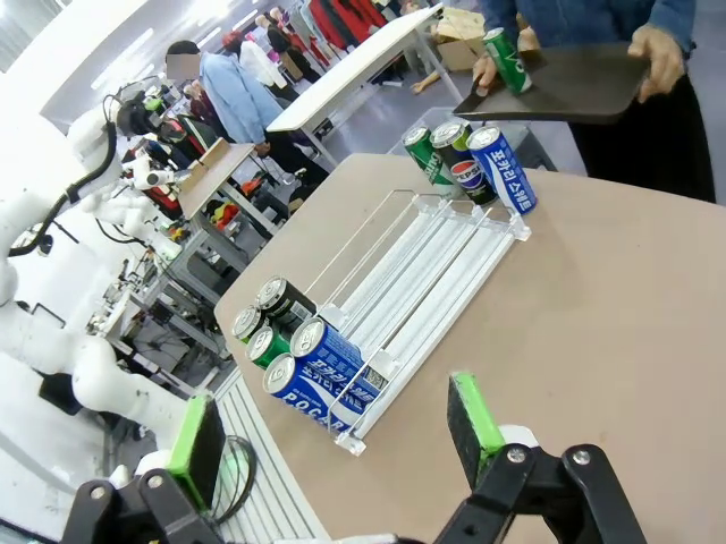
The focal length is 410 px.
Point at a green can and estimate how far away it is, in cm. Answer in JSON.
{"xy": [266, 345], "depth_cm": 50.8}
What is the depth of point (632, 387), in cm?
32.9
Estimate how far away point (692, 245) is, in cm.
36.0
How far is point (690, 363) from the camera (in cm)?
29.9
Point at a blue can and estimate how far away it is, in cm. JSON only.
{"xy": [490, 147], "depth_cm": 50.0}
